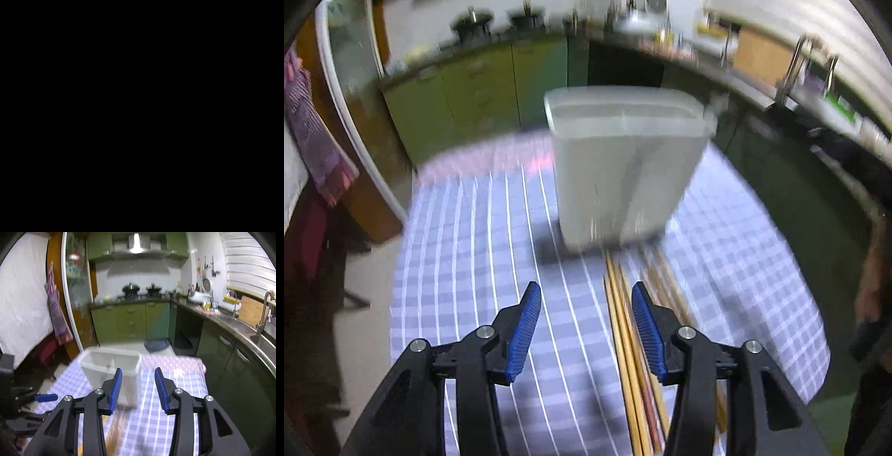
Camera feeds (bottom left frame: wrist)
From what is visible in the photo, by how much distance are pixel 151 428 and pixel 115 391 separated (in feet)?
0.750

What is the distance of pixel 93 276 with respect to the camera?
1.560 m

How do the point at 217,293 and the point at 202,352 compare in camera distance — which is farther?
the point at 217,293

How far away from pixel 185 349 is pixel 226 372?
0.728 meters

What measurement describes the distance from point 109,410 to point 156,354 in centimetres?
163.5

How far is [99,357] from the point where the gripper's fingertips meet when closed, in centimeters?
16.4

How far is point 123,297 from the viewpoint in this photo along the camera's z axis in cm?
178.0

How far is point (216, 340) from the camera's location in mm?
638

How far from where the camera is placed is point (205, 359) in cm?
82.4

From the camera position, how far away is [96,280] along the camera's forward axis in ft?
5.616

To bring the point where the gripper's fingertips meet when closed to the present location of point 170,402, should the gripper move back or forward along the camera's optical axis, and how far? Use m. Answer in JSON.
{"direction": "back", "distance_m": 0.059}

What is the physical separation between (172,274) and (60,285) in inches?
77.66

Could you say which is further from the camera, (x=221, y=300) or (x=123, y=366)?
(x=221, y=300)

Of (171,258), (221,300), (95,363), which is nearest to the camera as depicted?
(95,363)

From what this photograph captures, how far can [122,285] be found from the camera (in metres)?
1.808

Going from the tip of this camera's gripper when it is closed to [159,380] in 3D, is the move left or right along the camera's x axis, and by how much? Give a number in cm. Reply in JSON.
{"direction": "right", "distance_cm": 2.1}

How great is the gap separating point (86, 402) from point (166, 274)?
230.8cm

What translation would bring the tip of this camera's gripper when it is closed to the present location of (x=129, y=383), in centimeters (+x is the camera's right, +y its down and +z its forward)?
(-1.5, 3.7, 6.9)

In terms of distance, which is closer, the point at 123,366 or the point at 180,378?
the point at 123,366

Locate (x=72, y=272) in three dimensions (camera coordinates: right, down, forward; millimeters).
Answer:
(-811, -918, 906)

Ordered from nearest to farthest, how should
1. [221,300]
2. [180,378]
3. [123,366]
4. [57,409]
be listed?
[57,409]
[123,366]
[180,378]
[221,300]

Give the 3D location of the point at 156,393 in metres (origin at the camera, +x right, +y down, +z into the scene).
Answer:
(0.062, 0.151, 0.311)

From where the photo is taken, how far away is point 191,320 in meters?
1.001

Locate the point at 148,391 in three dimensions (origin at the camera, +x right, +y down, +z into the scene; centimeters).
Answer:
(3.7, 14.8, 31.7)

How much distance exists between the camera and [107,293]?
1.867 metres

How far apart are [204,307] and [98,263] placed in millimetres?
2007

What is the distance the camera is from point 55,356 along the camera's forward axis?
1.196 metres
